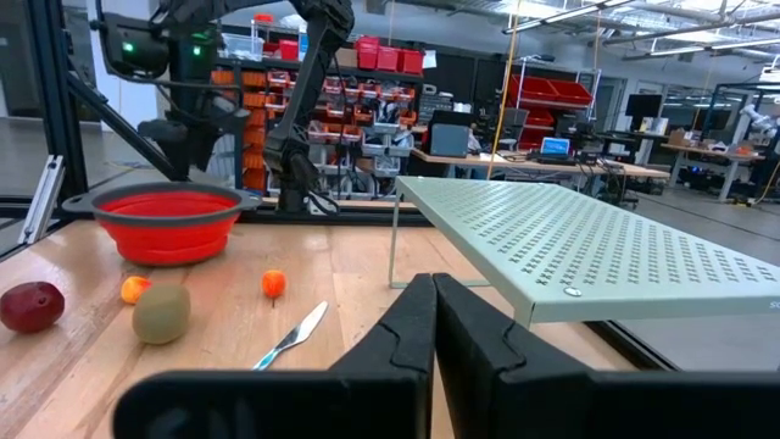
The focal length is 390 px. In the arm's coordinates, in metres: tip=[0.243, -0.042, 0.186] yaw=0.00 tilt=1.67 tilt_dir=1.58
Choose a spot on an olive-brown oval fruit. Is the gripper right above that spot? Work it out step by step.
Olive-brown oval fruit: at (161, 311)
Going straight down, the gripper lands: below the image
Offset right in the image ≈ -0.215 m
Offset up in the image ≈ 0.226 m
Image right, in the arm's axes = (cos(yaw), sin(yaw)) = (cos(0.00), sin(0.00)) = (1.000, 0.000)
Image up, in the arm's axes = (-sin(yaw), cos(yaw)) = (0.000, 1.000)
Move = offset right × image right + offset up × image up = -0.215 × (1.000, 0.000) + 0.226 × (0.000, 1.000) = (-0.215, 0.226) m
Goal = tip + move = (0.243, -0.042) + (-0.215, 0.226) = (0.028, 0.184) m
Length of the move = √((-0.215)² + 0.226²) = 0.312 m
Lined up (within 0.02 m)? 0.312 ≥ 0.02, so no
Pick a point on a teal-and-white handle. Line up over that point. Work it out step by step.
Teal-and-white handle: at (266, 360)
Going straight down, the gripper lands: below the image
Offset right in the image ≈ -0.112 m
Offset up in the image ≈ 0.215 m
Image right, in the arm's axes = (cos(yaw), sin(yaw)) = (cos(0.00), sin(0.00)) = (1.000, 0.000)
Image up, in the arm's axes = (-sin(yaw), cos(yaw)) = (0.000, 1.000)
Move = offset right × image right + offset up × image up = -0.112 × (1.000, 0.000) + 0.215 × (0.000, 1.000) = (-0.112, 0.215) m
Goal = tip + move = (0.243, -0.042) + (-0.112, 0.215) = (0.131, 0.173) m
Length of the move = √((-0.112)² + 0.215²) = 0.242 m
Lined up before moving (within 0.02 m)? 0.242 ≥ 0.02, so no
